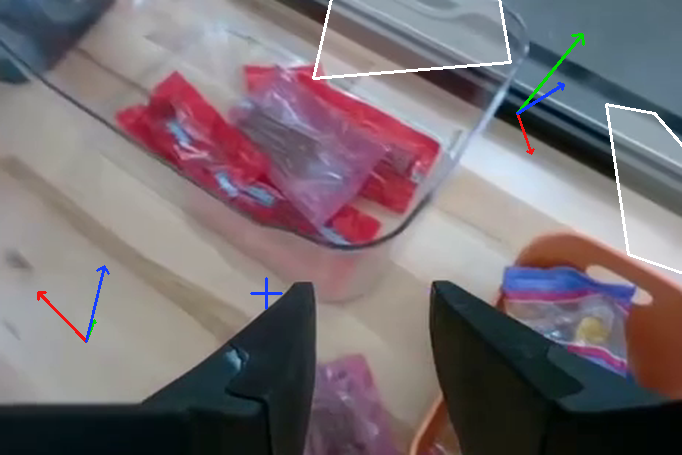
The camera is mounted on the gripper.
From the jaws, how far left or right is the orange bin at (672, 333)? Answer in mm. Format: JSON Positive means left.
{"left_mm": -155}
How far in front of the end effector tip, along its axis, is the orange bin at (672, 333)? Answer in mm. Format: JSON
{"result_mm": 107}
